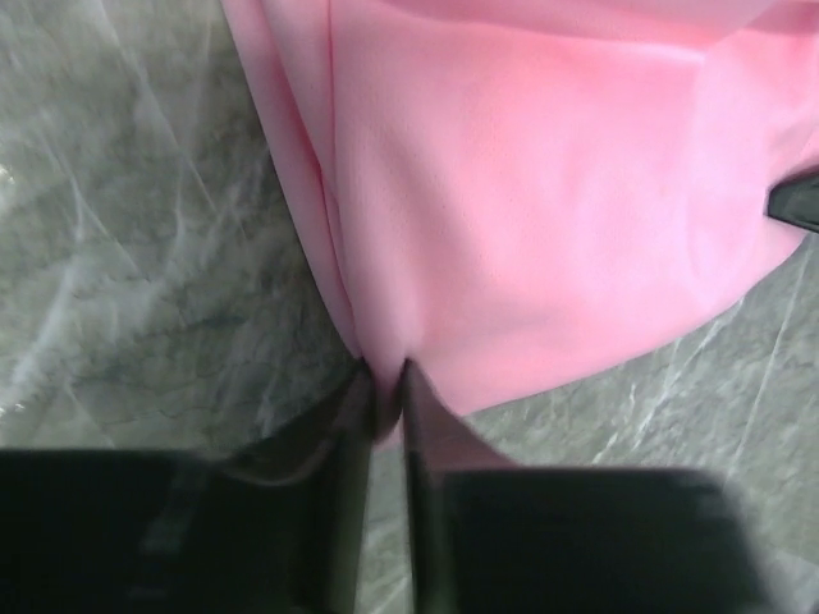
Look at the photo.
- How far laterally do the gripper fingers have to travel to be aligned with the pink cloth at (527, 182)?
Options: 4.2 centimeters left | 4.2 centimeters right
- 4.2 centimeters right
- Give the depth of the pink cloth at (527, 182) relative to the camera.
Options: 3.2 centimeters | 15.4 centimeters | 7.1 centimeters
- 15.4 centimeters
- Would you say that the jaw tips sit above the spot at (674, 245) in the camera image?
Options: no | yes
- no
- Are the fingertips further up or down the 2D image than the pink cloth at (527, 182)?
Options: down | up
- down
